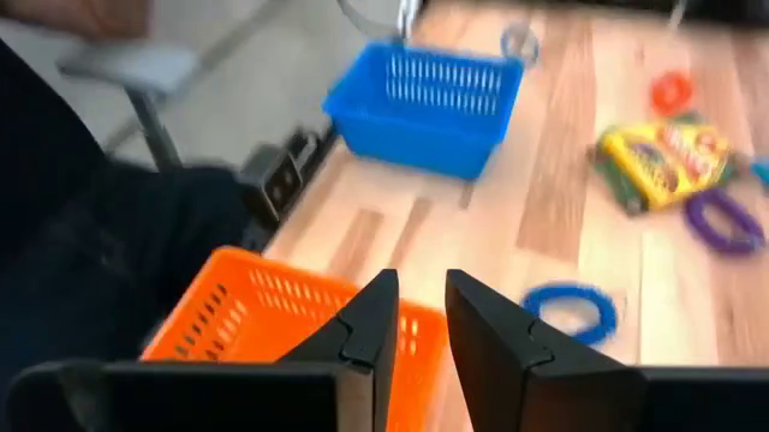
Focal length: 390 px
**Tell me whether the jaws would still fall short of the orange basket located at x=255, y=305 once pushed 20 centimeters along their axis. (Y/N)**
N

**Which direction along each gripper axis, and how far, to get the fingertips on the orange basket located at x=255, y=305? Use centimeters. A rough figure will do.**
left 10 centimeters, down 10 centimeters and forward 14 centimeters

